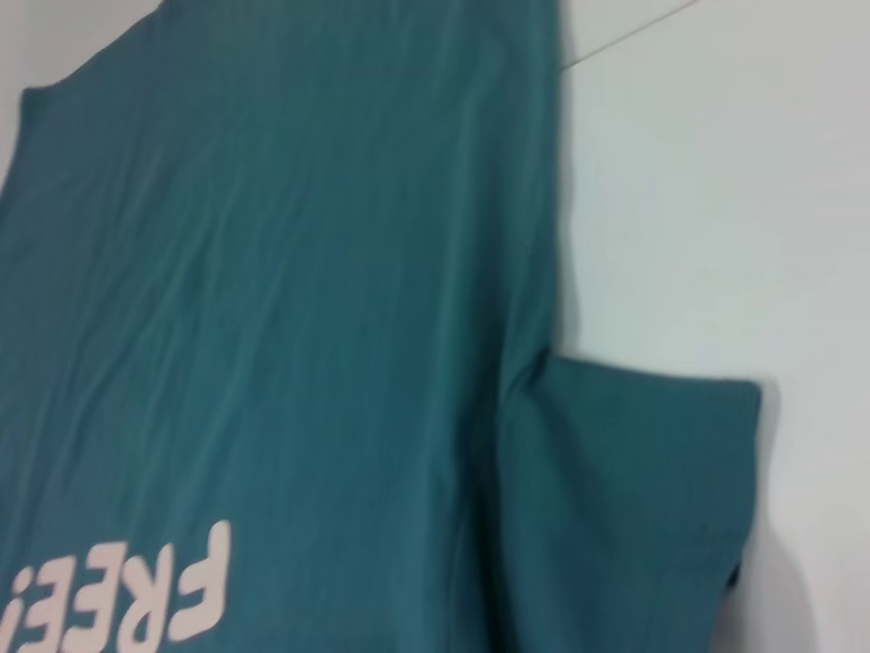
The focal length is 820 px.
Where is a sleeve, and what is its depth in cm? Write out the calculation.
Position in the image: (620, 483)
Edges: (489, 497), (748, 532)
Apparent size = sqrt((748 - 489)^2 + (532 - 497)^2) = 261 px
Actual size ≈ 8.8 cm
Depth = focal length * actual size / apparent size = 820 * 8.8 / 261 = 27.6 cm
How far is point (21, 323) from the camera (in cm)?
59.1
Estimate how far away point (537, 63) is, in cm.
38.8
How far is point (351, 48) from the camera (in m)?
0.493
